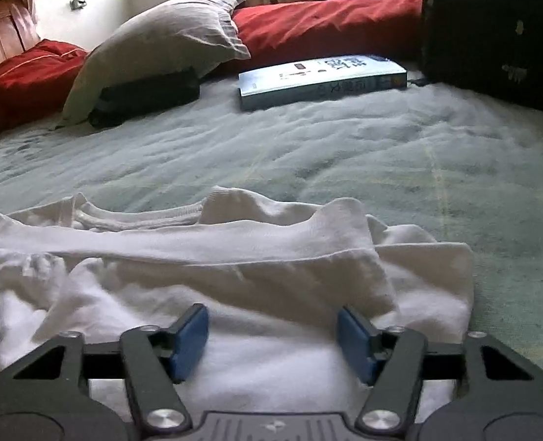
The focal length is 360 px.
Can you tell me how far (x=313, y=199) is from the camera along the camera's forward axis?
268mm

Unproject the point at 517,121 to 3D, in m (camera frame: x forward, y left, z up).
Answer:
(0.369, -0.307, 0.125)

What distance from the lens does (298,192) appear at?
0.922 ft

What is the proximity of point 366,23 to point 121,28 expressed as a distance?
1.973 feet

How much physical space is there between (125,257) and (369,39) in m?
0.686

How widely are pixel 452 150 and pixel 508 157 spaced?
0.059 m

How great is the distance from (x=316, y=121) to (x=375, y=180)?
16.4 centimetres

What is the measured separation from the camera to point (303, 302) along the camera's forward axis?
0.162 m

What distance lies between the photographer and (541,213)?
0.717 feet

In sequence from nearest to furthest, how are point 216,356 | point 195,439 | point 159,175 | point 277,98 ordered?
point 195,439 → point 216,356 → point 159,175 → point 277,98

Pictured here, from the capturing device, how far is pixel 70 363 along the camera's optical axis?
71mm

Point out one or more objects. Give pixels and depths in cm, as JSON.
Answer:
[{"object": "red blanket", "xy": [326, 22], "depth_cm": 71.5}, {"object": "big black backpack", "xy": [513, 5], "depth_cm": 38.8}, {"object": "grey pillow", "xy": [160, 39], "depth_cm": 66.7}, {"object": "blue book", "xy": [322, 81], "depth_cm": 51.0}, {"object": "black pouch", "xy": [145, 95], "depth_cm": 62.0}, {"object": "shirt", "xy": [199, 250], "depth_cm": 20.1}]

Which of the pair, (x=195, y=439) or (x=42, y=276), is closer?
(x=195, y=439)

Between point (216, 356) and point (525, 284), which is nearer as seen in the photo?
point (216, 356)

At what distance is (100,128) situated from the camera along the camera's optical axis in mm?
602

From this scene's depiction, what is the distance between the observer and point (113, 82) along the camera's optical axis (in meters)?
0.674

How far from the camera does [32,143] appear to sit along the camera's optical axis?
623 millimetres

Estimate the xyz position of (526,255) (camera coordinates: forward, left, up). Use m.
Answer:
(0.188, -0.159, -0.021)
